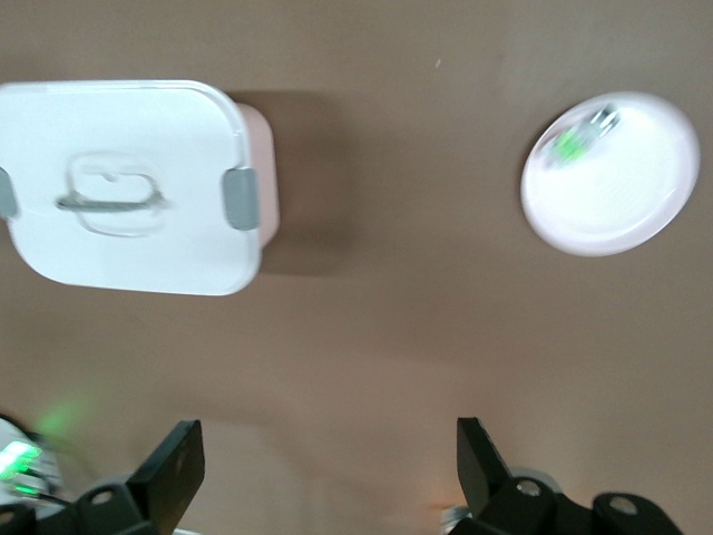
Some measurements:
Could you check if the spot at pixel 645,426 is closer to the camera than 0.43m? nope
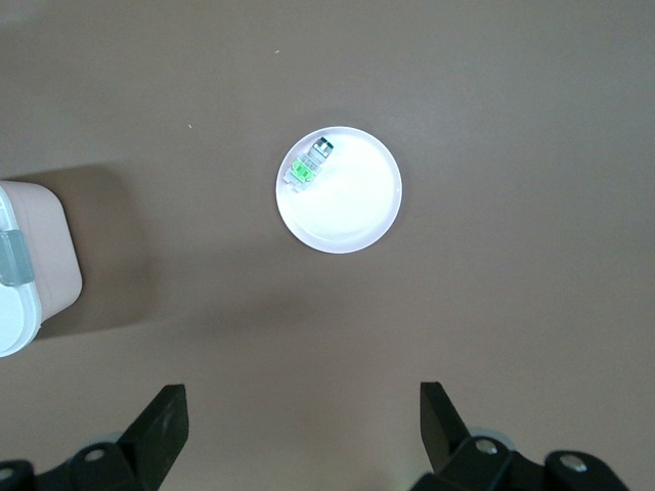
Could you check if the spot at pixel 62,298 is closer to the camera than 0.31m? nope
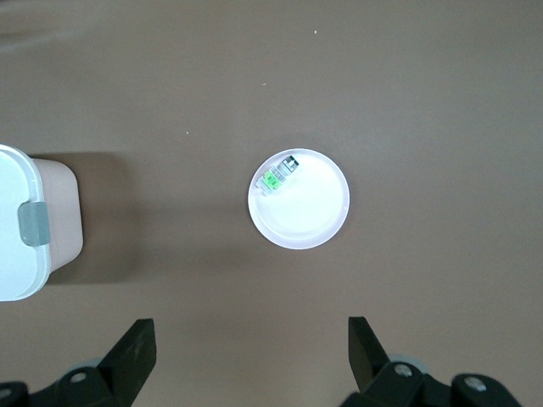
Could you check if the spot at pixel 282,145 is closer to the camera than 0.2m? nope
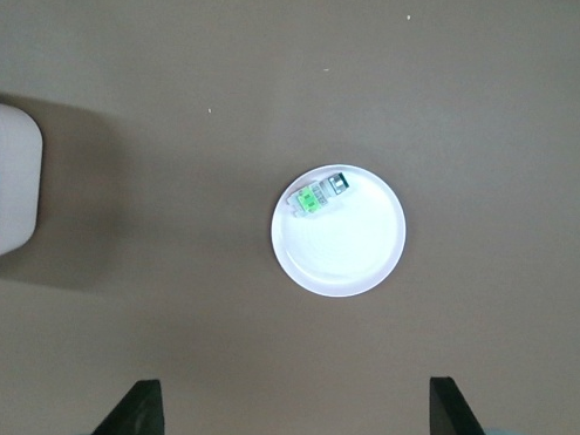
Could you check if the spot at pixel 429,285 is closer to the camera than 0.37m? nope
